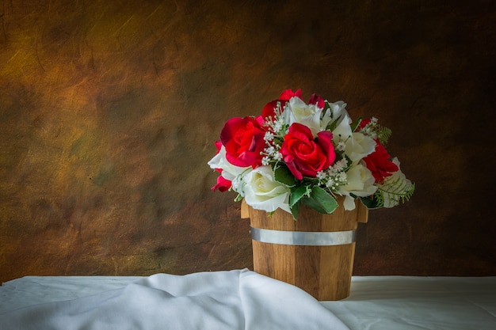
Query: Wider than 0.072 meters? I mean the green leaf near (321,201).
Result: no
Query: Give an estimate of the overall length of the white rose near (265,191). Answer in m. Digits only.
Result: 0.085
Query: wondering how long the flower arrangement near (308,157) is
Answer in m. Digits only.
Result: 0.300
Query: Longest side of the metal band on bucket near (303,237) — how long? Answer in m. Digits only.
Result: 0.158
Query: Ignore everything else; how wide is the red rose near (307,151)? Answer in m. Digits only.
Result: 0.076
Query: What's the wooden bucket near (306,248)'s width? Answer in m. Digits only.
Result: 0.158
